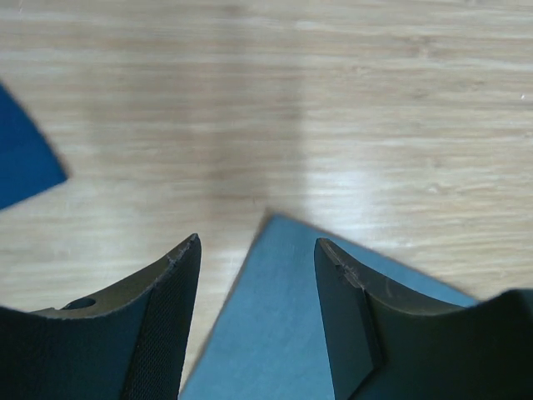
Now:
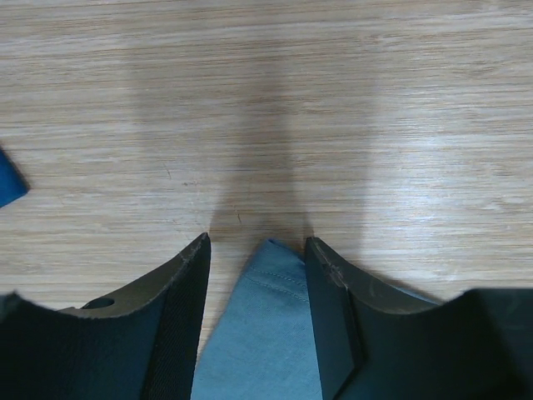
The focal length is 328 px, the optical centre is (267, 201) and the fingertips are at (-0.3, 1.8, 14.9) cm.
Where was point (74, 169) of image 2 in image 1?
[113, 160]
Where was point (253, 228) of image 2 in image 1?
[265, 210]
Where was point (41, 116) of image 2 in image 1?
[83, 112]
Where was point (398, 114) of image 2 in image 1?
[371, 121]
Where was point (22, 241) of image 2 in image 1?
[52, 227]
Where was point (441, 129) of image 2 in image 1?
[399, 133]
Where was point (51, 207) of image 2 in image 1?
[85, 195]
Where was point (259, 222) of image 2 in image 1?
[270, 205]
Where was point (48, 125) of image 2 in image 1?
[91, 121]
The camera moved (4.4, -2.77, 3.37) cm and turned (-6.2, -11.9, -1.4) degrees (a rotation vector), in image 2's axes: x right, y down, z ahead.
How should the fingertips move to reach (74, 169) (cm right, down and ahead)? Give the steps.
Match in image 1: (113, 160)
Lens distortion: small
Without the rotation = (113, 160) rotated by (6.2, 11.9, 1.4) degrees = (189, 125)
Parallax in x = 189 − 74 = 115 px
Pixels from centre = 189 − 267 = -78 px
Depth = (focal length × move right − pixels from centre × move ahead) / parallax = (328 × 4.4 − (-78) × 3.37) / 115 = (1443.2 − (-262.86)) / 115 = 1706.06 / 115 = 14.8 cm
Right of the camera = (x − centre x) × depth / focal length = (74 − 267) × 14.8 / 328 = -8.7 cm
Down from the camera = (y − centre y) × depth / focal length = (169 − 201) × 14.8 / 328 = -1.4 cm
Offset = (right, down, depth) − fingertips = (-8.7, -1.4, 14.8) − (-0.3, 1.8, 14.9) = (-8.4, -3.2, -0.1) cm
Would closing now pinch that exact spot? no
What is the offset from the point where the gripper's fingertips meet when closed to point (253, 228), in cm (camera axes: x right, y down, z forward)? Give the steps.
Match in image 1: (265, 210)
Lens distortion: small
Without the rotation = (265, 210) rotated by (6.2, 11.9, 1.4) degrees = (334, 175)
Parallax in x = 334 − 253 = 81 px
Pixels from centre = 334 − 267 = 67 px
Depth = (focal length × move right − pixels from centre × move ahead) / parallax = (328 × 4.4 − 67 × 3.37) / 81 = (1443.2 − 225.79) / 81 = 1217.41 / 81 = 15.0 cm
Right of the camera = (x − centre x) × depth / focal length = (253 − 267) × 15.0 / 328 = -0.6 cm
Down from the camera = (y − centre y) × depth / focal length = (228 − 201) × 15.0 / 328 = 1.2 cm
Offset = (right, down, depth) − fingertips = (-0.6, 1.2, 15.0) − (-0.3, 1.8, 14.9) = (-0.3, -0.6, 0.1) cm
Would closing now pinch that exact spot? yes
